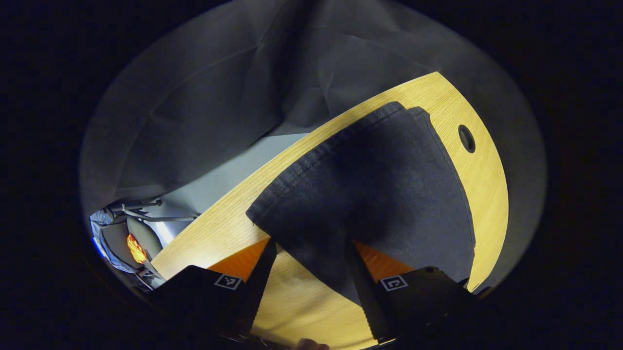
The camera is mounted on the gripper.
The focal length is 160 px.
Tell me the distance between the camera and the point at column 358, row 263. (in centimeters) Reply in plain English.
It's 9.5 centimeters away.
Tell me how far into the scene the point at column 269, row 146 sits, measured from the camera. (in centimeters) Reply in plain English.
Maybe 85.7 centimeters.
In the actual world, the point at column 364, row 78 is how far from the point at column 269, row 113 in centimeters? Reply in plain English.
That's roughly 40.7 centimeters.
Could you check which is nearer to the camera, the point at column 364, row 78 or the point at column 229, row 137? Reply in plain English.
I'd say the point at column 364, row 78.
